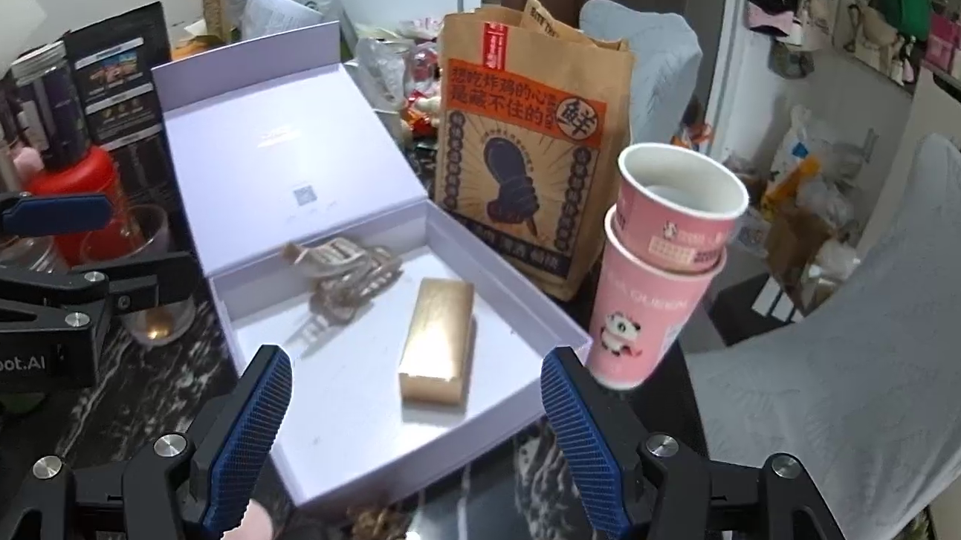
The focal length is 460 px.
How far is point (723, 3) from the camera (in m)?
1.46
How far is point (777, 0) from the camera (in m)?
1.20
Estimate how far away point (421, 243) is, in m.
0.47
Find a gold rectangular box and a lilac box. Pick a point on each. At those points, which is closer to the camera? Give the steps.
Gold rectangular box: pixel (432, 371), depth ≈ 30.4 cm
Lilac box: pixel (279, 147), depth ≈ 44.5 cm
Depths: 30.4 < 44.5
Closer: gold rectangular box
